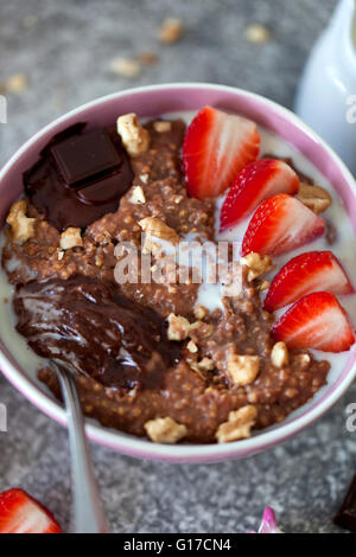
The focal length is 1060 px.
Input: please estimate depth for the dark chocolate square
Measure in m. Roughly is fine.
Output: Approximately 0.42m
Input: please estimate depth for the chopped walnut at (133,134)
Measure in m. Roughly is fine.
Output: Approximately 0.42m
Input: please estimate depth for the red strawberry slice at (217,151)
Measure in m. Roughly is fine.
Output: Approximately 0.42m
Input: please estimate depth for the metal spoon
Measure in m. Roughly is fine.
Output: Approximately 0.39m
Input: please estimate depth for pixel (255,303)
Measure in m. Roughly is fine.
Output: Approximately 0.40m
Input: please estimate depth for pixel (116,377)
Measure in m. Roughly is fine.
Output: Approximately 0.39m
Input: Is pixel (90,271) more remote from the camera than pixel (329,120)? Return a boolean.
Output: False
